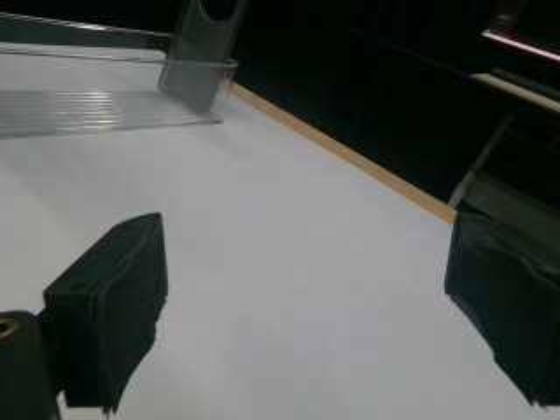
range to pixel (32, 109) (cm): 31.8
camera-to-pixel (436, 378) distance (cm): 23.7
lens-to-pixel (447, 240) distance (cm): 38.9
